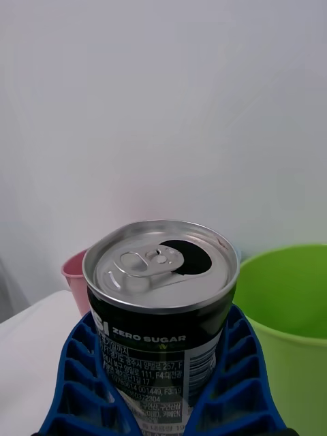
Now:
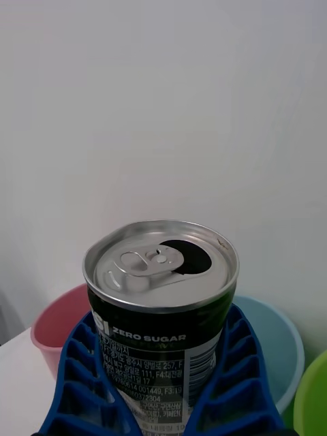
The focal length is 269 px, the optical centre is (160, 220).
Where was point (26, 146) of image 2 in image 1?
[48, 139]
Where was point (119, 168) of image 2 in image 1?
[124, 153]
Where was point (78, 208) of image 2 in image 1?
[89, 187]
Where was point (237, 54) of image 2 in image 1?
[201, 74]
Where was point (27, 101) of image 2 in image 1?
[51, 103]
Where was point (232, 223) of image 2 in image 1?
[203, 187]
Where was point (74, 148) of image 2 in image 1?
[89, 139]
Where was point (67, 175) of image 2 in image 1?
[81, 161]
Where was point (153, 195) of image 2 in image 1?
[149, 172]
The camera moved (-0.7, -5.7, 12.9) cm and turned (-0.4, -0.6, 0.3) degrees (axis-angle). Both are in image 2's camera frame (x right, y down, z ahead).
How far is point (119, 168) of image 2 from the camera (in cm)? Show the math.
Match in image 1: (124, 153)
Lens distortion: small
With the camera's turn undone = (124, 153) rotated by (0.4, 0.6, -0.3) degrees = (126, 151)
Parallax in y = 151 - 168 = -17 px
Pixels from centre = 151 - 220 = -69 px
Depth = (focal length * move down - pixels from centre * move ahead) / parallax = (269 * (-5.7) - (-69) * 12.9) / (-17) = (-1533.3 - (-890.1)) / (-17) = -643.2 / (-17) = 37.8 cm
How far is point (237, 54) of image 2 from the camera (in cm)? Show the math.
Match in image 1: (201, 74)
Lens distortion: small
With the camera's turn undone = (201, 74) rotated by (0.4, 0.6, -0.3) degrees = (203, 71)
Parallax in x = 203 - 237 = -34 px
Pixels from centre = 203 - 160 = 43 px
Depth = (focal length * move right - pixels from centre * move ahead) / parallax = (269 * (-0.7) - 43 * 12.9) / (-34) = (-188.3 - 554.7) / (-34) = -743 / (-34) = 21.9 cm
